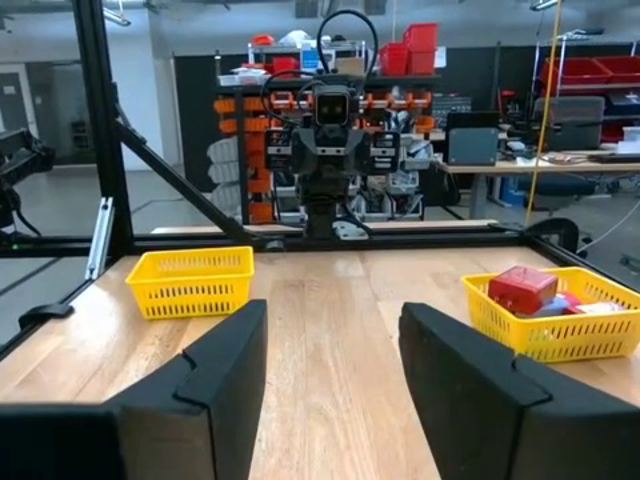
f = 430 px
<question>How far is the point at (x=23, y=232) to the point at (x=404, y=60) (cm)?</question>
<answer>Approximately 197.7 cm</answer>
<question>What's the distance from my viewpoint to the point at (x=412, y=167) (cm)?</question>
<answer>Approximately 226.1 cm</answer>
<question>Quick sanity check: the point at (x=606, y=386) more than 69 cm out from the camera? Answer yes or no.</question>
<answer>No</answer>
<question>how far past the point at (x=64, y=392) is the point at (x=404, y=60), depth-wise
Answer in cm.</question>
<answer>Approximately 186.3 cm</answer>
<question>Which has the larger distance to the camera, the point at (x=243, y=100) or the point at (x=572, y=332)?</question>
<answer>The point at (x=243, y=100)</answer>
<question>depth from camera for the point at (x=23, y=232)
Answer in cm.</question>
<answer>Approximately 81.3 cm</answer>
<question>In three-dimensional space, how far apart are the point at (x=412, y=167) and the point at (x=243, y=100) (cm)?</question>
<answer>Approximately 127.4 cm</answer>
